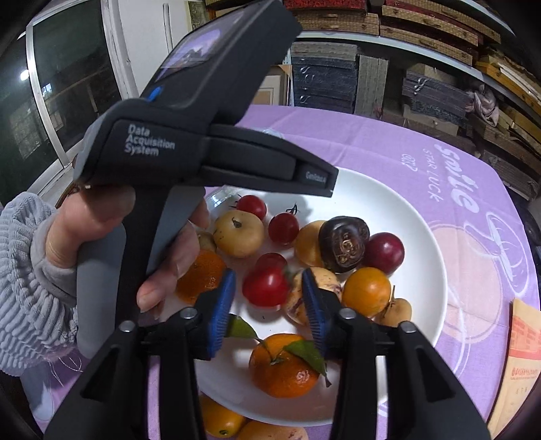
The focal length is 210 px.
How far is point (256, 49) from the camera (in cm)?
6.1
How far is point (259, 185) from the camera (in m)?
0.076
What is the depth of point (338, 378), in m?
0.111
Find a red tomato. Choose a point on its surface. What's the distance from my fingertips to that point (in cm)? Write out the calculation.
Where the fingertips would meet: pixel (269, 280), depth ≈ 12.9 cm
Red tomato: pixel (250, 203), depth ≈ 20.8 cm
Ahead = object depth - fingertip depth = 20.8 - 12.9 = 7.9 cm
Right of the fingertips ≈ -1.8 cm
Down from the fingertips ≈ -5.6 cm
Straight-line distance = √(ahead² + right² + down²) = √(7.9² + (-1.8)² + (-5.6)²) = 9.8 cm
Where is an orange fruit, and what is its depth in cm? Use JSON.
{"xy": [286, 378], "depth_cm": 9.2}
